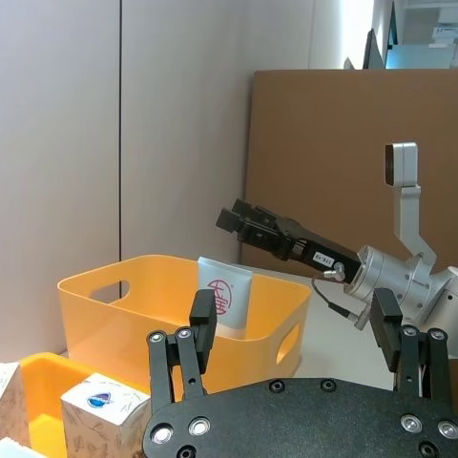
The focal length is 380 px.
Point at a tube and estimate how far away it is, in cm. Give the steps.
Pixel: (226, 298)
Edges: (219, 325), (226, 263)
Size in pixels = sqrt((226 - 219)**2 + (325 - 263)**2) = 62 px
Actual size ~ 6.8 cm
Depth = focal length * actual size / size in pixels = 380 * 6.8 / 62 = 41.7 cm
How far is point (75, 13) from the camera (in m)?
0.476
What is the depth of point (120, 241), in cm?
61.2
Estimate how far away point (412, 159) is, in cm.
35.2
